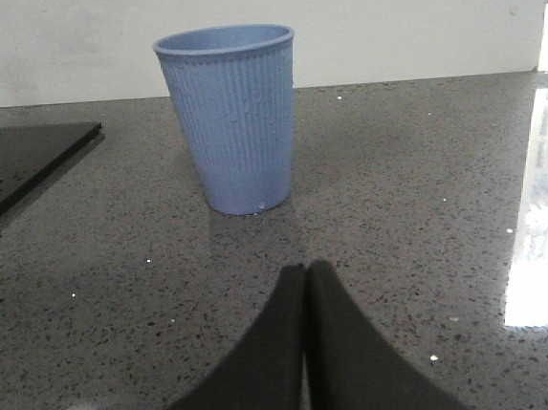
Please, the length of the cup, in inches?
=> About 4.8 inches.
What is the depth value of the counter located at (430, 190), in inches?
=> About 12.3 inches.
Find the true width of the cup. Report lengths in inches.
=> About 2.6 inches.
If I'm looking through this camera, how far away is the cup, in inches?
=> About 10.3 inches.
